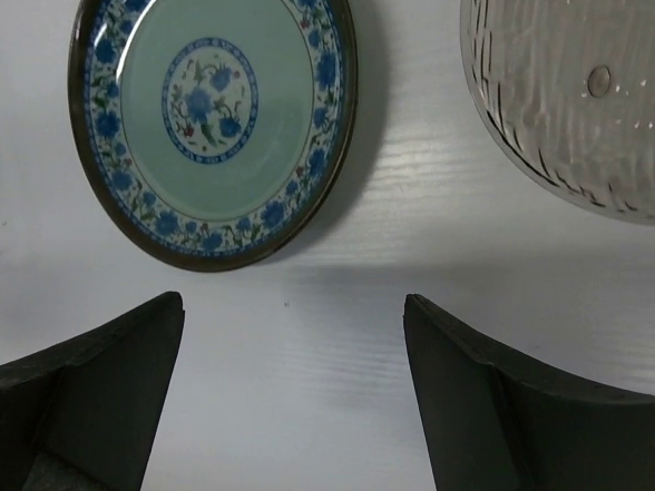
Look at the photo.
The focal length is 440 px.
camera depth of the blue-green plate at (213,98) = 192mm.
distance, fingertips to the translucent grey plate at (559,57) = 115mm.
the blue-green plate at (213,98) lateral offset from jaws = Left 37mm.
